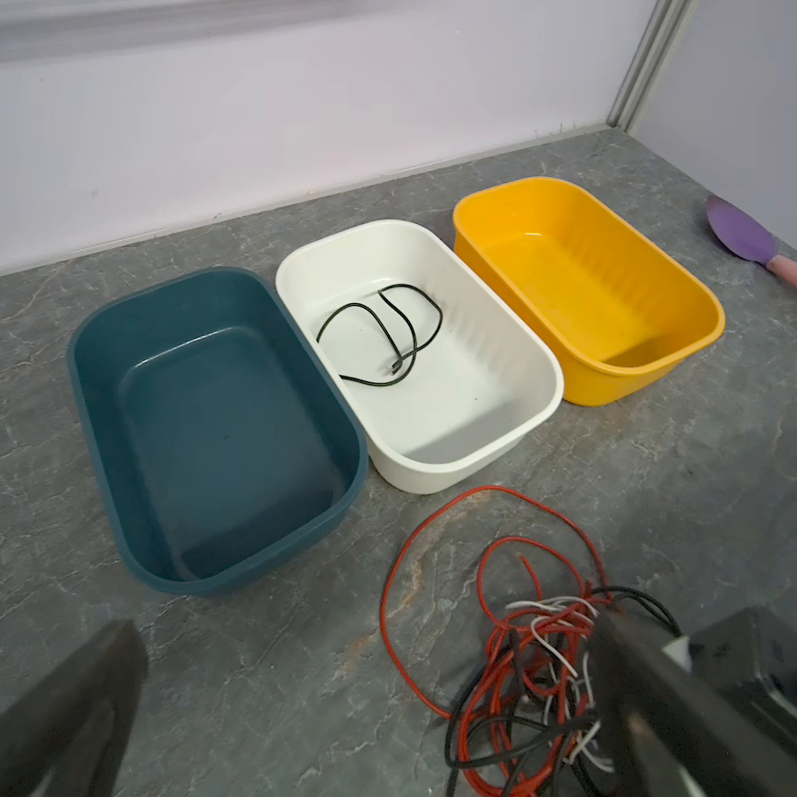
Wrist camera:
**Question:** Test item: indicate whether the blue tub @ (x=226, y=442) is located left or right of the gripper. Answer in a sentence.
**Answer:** Aligning the TCP with the blue tub requires a shift to the left.

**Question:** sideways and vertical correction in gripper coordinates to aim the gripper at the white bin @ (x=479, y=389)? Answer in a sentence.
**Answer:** In the end effector's frame, pointing the fingers straight at the white bin @ (x=479, y=389) calls for a shift of 116 millimeters right and 96 millimeters down.

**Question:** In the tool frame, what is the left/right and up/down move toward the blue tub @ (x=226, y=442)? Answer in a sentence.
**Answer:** Aligning the claw with the blue tub @ (x=226, y=442) in the gripper's frame takes 104 millimeters left and 115 millimeters down.

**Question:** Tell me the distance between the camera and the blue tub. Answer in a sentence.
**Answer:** The z-distance from the camera to the blue tub is 372 millimeters.

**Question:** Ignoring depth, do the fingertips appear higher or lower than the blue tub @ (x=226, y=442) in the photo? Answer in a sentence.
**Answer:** The fingertips are lower in the photo.

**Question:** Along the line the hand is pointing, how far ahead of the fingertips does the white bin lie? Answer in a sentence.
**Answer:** Depth-wise, along the approach, the white bin lies in front of the fingers by 305 millimeters.

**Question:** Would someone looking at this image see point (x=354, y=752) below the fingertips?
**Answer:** Yes.

